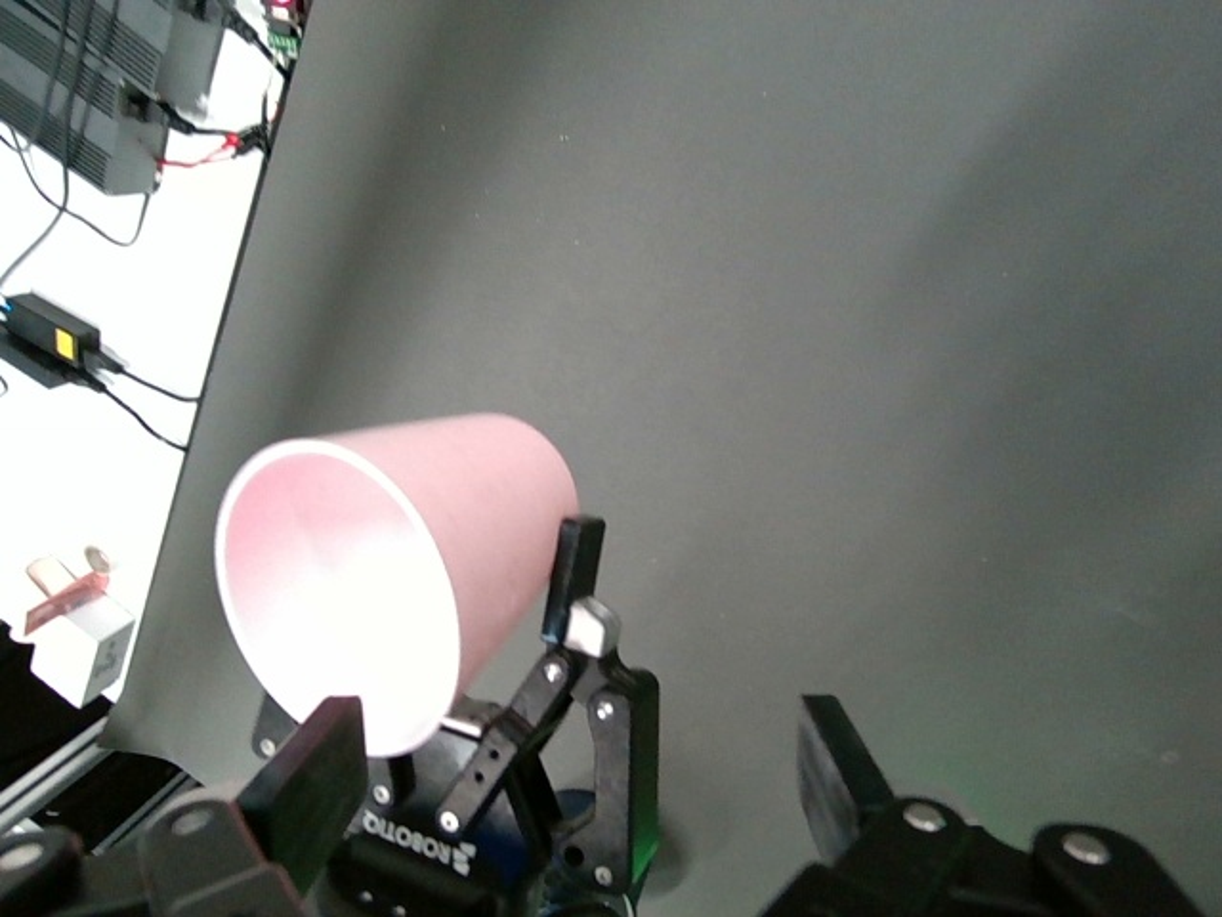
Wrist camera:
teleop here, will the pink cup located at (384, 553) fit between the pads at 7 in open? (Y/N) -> Y
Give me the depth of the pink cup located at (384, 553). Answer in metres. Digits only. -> 0.251
